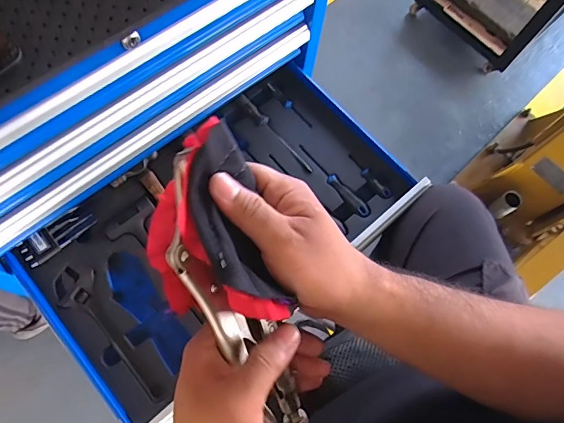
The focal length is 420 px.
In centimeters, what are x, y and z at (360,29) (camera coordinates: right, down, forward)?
(30.1, -69.6, 161.8)

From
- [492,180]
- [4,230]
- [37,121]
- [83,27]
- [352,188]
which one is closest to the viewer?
[83,27]

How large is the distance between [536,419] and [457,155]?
1.403 metres

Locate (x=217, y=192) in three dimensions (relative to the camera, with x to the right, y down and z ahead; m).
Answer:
(-0.040, -0.012, 0.260)

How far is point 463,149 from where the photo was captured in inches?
61.95

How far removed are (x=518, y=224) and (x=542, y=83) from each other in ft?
2.180

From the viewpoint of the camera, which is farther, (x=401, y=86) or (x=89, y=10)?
(x=401, y=86)

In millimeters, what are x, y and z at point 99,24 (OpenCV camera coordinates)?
(-190, -195, 439)

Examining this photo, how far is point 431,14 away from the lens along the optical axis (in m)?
1.767

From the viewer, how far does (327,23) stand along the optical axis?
1.667 m

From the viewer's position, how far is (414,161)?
63.33 inches

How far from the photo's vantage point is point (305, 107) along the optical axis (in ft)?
2.612

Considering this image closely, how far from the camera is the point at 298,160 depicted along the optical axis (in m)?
0.764

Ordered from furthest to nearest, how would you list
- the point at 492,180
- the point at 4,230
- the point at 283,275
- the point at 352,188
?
the point at 492,180
the point at 352,188
the point at 4,230
the point at 283,275

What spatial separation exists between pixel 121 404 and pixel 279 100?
571 mm

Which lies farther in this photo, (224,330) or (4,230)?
(4,230)

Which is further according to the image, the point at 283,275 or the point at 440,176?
the point at 440,176

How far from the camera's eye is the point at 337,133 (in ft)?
2.536

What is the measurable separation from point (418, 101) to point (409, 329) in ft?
4.942

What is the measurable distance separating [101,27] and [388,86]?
1374 millimetres

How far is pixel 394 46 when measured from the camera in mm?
1673

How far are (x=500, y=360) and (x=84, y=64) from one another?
1.587 ft

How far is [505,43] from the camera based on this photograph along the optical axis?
5.331 ft
